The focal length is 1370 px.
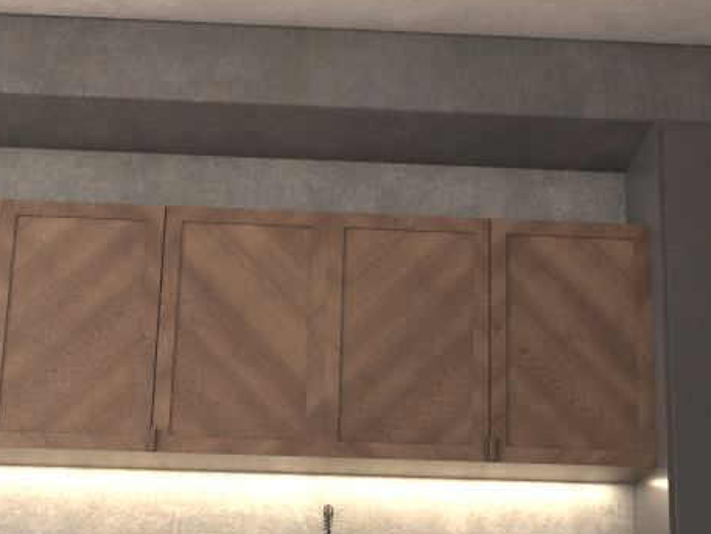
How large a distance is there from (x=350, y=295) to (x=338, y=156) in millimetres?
704

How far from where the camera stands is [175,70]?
15.8 ft

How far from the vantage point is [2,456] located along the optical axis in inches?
185

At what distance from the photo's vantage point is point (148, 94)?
4778 mm

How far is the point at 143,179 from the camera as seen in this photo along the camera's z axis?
17.1 ft

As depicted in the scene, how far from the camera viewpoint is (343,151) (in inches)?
204

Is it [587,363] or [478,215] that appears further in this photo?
[478,215]

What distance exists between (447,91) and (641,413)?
4.27 feet

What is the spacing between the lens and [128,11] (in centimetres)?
481

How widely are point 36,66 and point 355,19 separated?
1112mm

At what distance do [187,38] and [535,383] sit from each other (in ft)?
5.59

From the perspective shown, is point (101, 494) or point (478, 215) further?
point (478, 215)

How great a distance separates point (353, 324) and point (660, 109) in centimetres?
132

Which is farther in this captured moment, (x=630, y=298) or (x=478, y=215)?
(x=478, y=215)

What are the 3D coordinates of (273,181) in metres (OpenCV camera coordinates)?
(-0.31, -0.32, 5.22)

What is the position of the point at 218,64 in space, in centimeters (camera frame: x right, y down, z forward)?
(-47, -70, 482)

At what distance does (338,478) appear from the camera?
192 inches

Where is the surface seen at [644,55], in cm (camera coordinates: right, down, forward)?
(103, -75, 490)

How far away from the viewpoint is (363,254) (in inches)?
188

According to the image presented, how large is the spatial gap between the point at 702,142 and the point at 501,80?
2.40 feet

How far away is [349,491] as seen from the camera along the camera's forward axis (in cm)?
487
